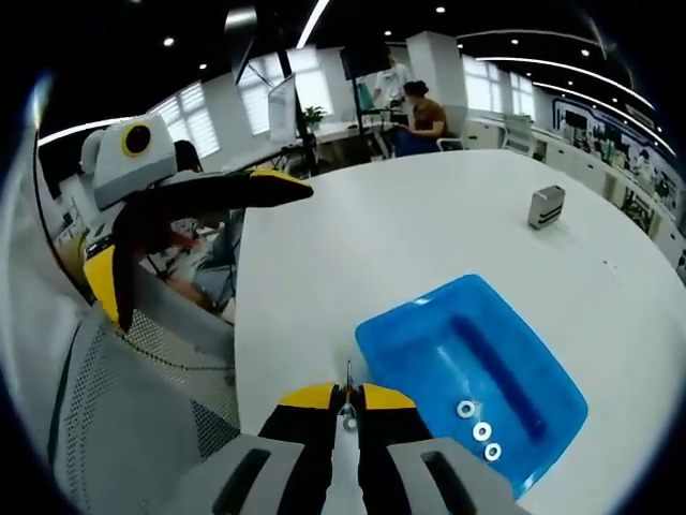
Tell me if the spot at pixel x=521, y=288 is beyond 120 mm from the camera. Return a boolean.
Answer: true
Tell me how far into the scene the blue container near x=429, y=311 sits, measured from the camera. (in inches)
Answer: 7.0 in
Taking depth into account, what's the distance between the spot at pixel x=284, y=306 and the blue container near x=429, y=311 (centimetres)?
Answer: 16.7 cm
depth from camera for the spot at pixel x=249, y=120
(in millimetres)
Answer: 2836 mm
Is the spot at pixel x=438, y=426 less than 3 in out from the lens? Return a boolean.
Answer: false
